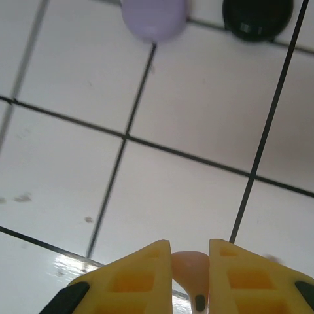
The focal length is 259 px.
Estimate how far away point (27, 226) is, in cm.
20.3
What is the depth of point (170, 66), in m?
0.198
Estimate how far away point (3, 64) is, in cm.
21.0
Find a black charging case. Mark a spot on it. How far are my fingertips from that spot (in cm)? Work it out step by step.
Where the fingertips would meet: at (190, 255), depth ≈ 9.3 cm
Black charging case: at (257, 15), depth ≈ 17.5 cm
Ahead = object depth - fingertip depth = 17.5 - 9.3 = 8.2 cm
Right of the fingertips ≈ 4.7 cm
Down from the fingertips ≈ -13.2 cm
Total distance = √(ahead² + right² + down²) = √(8.2² + 4.7² + (-13.2)²) = 16.2 cm
